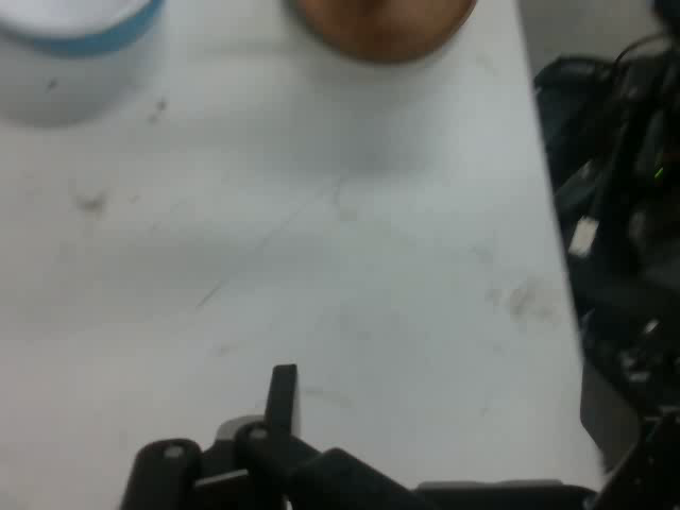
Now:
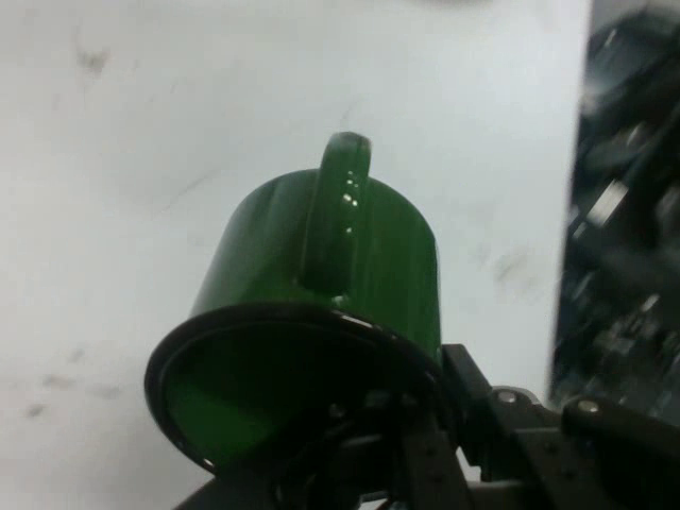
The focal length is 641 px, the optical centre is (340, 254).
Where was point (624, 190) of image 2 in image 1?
[595, 223]
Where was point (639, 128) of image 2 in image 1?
[588, 167]
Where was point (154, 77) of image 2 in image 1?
[152, 204]
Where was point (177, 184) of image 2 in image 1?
[194, 296]
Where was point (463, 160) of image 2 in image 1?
[452, 212]
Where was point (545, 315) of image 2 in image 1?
[569, 335]
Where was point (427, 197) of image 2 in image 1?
[429, 252]
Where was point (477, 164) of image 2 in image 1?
[465, 212]
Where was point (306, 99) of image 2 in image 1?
[296, 191]
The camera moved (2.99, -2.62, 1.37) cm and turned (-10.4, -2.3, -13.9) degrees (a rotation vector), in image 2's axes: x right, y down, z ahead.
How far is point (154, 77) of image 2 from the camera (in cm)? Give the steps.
In image 1: (152, 204)
Lens distortion: small
Without the rotation = (152, 204) rotated by (10.4, 2.3, 13.9) degrees = (205, 44)
Disparity in x = 205 − 154 = 51 px
Pixels from centre = 205 − 340 = -135 px
Depth = (focal length × move right − pixels from centre × move ahead) ÷ disparity = (641 × 2.99 − (-135) × 1.37) ÷ 51 = (1916.59 − (-184.95)) ÷ 51 = 2101.54 ÷ 51 = 41.2 cm
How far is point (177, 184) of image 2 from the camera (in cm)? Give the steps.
In image 1: (194, 296)
Lens distortion: small
Without the rotation = (194, 296) rotated by (10.4, 2.3, 13.9) degrees = (228, 147)
Disparity in x = 228 − 177 = 51 px
Pixels from centre = 228 − 340 = -112 px
Depth = (focal length × move right − pixels from centre × move ahead) ÷ disparity = (641 × 2.99 − (-112) × 1.37) ÷ 51 = (1916.59 − (-153.44)) ÷ 51 = 2070.03 ÷ 51 = 40.6 cm
